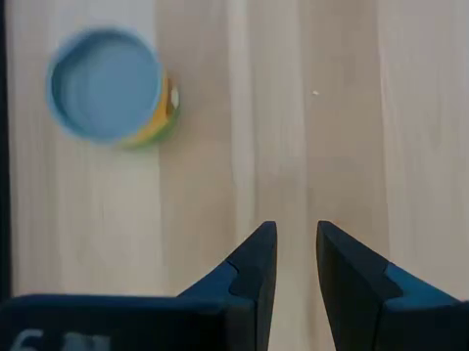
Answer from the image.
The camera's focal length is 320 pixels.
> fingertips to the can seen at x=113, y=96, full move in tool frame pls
95 mm left, 39 mm up and 83 mm forward
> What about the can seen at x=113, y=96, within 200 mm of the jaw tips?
yes
